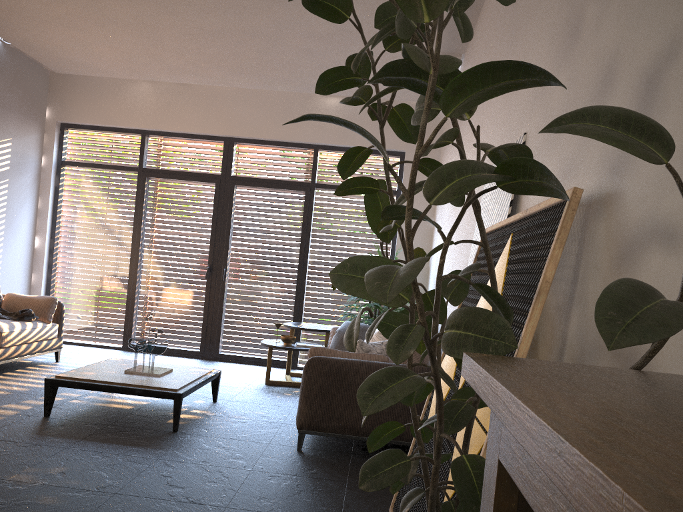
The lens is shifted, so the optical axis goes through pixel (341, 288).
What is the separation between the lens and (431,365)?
3.89 ft

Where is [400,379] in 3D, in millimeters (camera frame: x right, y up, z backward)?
(113, -173, -1129)

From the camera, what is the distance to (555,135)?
88.7 inches

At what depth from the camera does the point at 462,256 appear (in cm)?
449

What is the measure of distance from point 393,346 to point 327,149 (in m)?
6.75

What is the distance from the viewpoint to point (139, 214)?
25.4 feet

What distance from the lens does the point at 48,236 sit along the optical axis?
778 cm

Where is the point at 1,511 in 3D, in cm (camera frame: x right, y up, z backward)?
(-161, -106, -280)

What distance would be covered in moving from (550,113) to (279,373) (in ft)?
17.9

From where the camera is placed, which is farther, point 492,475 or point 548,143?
point 548,143

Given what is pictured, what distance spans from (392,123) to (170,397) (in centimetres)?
306

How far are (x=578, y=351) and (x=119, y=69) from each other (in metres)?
6.72

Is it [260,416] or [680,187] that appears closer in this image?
[680,187]

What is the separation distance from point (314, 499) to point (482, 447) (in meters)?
1.75

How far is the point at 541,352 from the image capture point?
2.15m

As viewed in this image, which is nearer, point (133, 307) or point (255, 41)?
point (255, 41)

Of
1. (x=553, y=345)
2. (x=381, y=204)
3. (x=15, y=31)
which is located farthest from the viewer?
(x=15, y=31)

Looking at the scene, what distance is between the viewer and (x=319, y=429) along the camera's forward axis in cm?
418

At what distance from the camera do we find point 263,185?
25.0 feet

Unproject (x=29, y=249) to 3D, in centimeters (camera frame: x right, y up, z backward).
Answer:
(-403, 51, -763)

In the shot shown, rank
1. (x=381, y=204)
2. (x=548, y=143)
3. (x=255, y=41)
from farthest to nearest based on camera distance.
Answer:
1. (x=255, y=41)
2. (x=548, y=143)
3. (x=381, y=204)

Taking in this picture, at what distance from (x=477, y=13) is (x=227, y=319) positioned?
4.73 meters

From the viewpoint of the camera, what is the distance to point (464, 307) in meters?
1.06
